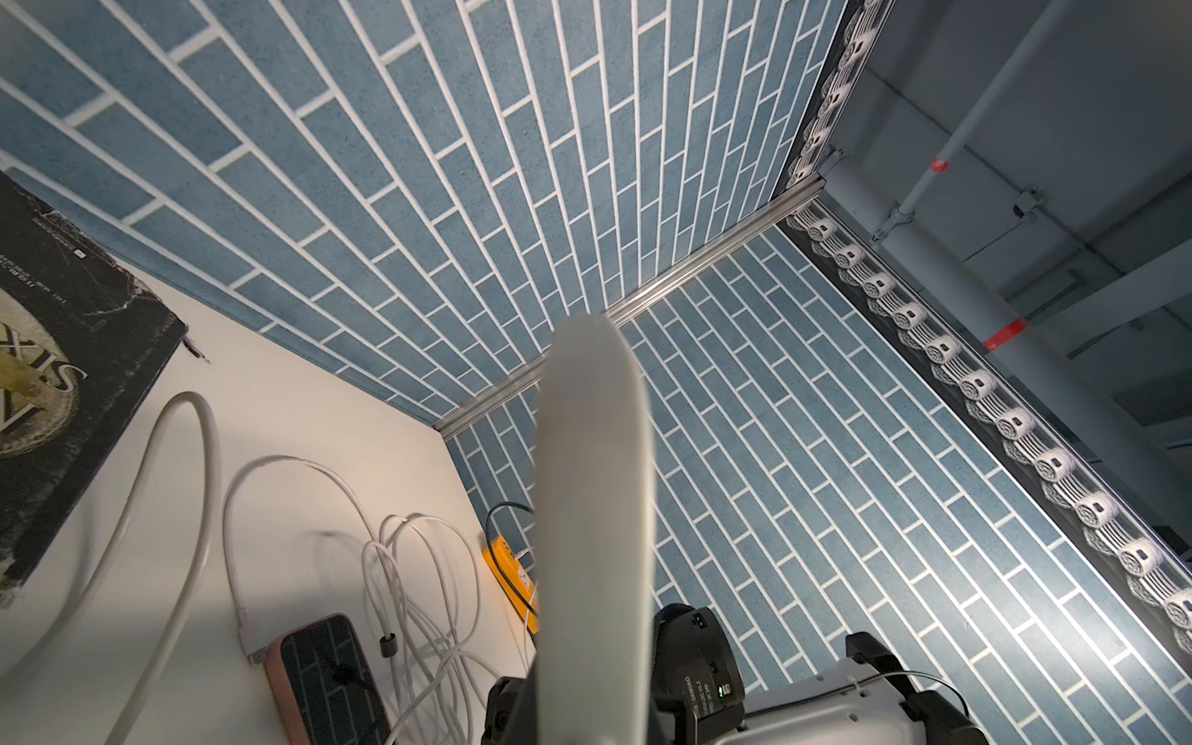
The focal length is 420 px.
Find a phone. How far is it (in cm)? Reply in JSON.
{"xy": [316, 665], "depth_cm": 28.1}
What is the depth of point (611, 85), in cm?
45.7
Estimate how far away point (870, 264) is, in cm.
82.3
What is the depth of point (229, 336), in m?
0.388
